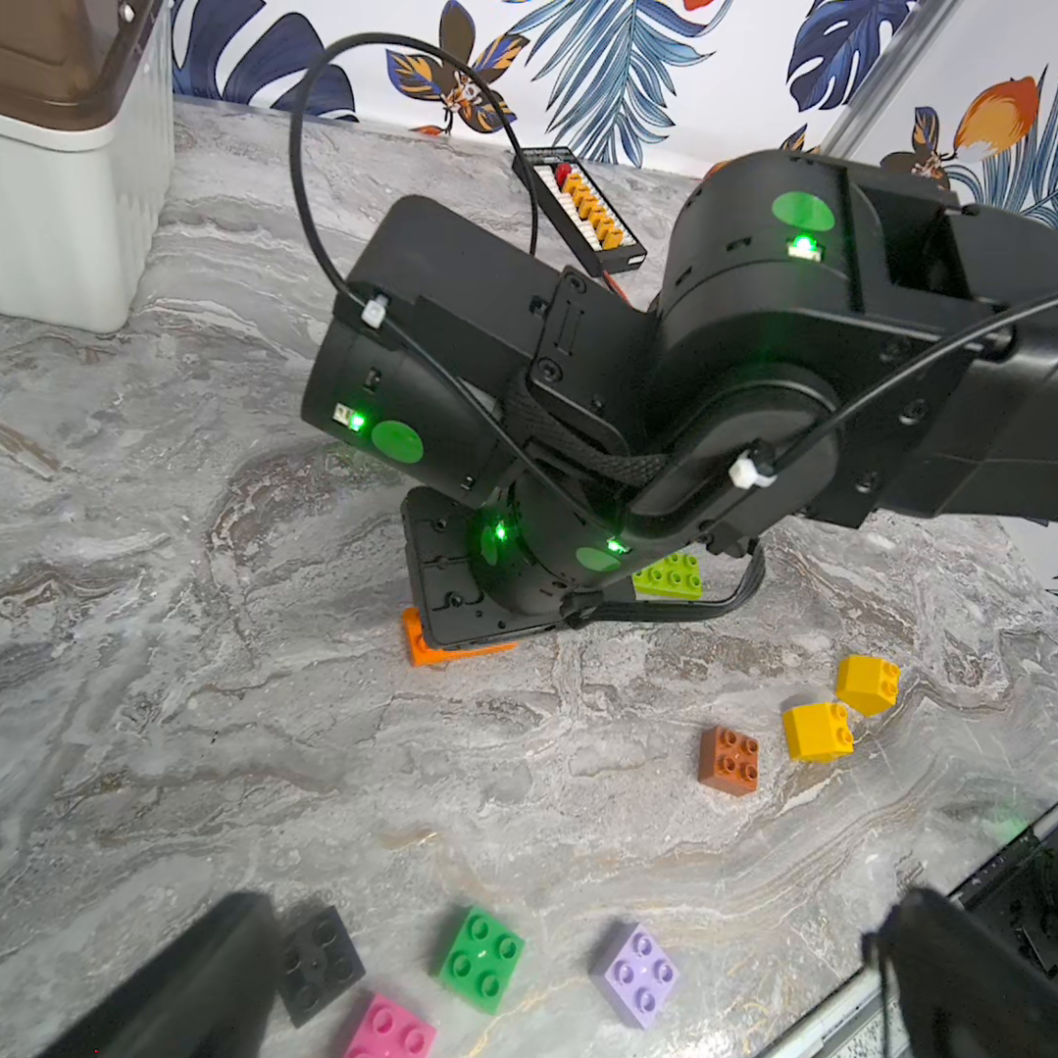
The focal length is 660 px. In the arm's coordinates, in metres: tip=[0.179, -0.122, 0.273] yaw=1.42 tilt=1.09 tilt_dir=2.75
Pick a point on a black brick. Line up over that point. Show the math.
Black brick: pixel (320, 964)
Spot straight below the gripper: (355, 979)
Error right in the picture ~ -0.016 m
Error up in the picture ~ 0.006 m
Picture right, in the arm's axes = (cos(yaw), sin(yaw)) = (cos(1.42), sin(1.42)) = (0.150, 0.989)
Picture up, in the arm's axes = (-sin(yaw), cos(yaw)) = (-0.989, 0.150)
Move = error right * picture right + error up * picture up = -0.016 * (0.150, 0.989) + 0.006 * (-0.989, 0.150) = (-0.008, -0.015) m
Target = tip + move = (0.179, -0.122) + (-0.008, -0.015) = (0.171, -0.137) m
Distance to move = sqrt((-0.008)**2 + (-0.015)**2) = 0.017 m
Lined up before moving (within 0.02 m)? 0.017 < 0.02, so yes
